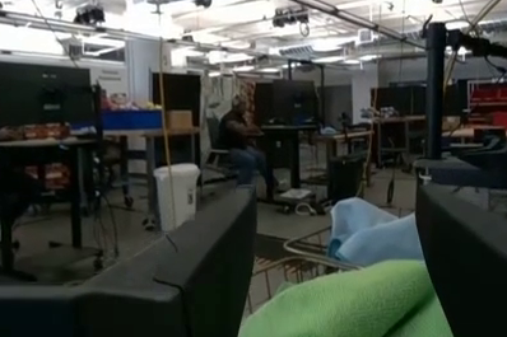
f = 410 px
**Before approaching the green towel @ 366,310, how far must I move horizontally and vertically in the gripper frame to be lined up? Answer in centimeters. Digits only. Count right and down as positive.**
+2.6, +11.8

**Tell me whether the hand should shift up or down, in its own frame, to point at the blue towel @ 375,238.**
down

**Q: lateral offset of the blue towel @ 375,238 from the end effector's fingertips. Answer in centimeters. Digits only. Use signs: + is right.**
+8.2

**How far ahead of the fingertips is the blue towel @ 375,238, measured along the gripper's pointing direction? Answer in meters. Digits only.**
0.342

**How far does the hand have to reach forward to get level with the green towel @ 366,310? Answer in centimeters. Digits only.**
8.5

